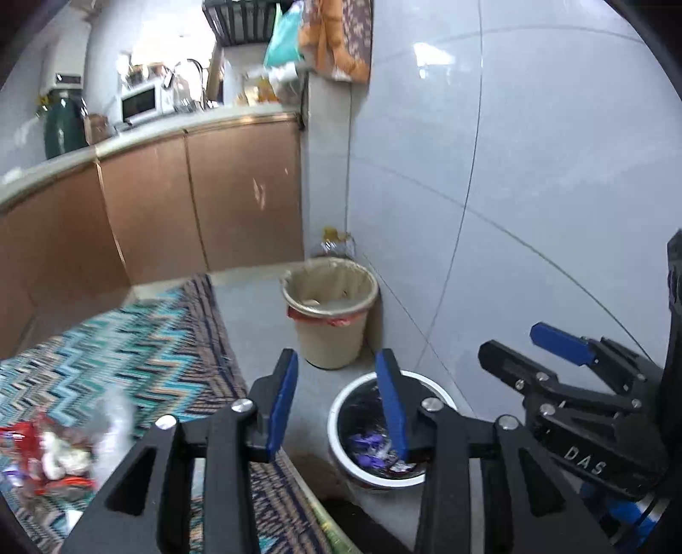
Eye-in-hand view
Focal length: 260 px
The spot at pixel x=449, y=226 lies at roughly 41 cm from the camera.
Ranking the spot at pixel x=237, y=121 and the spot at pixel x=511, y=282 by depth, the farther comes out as the spot at pixel x=237, y=121.
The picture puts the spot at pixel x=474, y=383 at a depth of 39 cm.
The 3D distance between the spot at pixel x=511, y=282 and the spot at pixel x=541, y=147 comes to 18 cm.
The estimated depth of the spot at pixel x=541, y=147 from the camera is 20 cm.
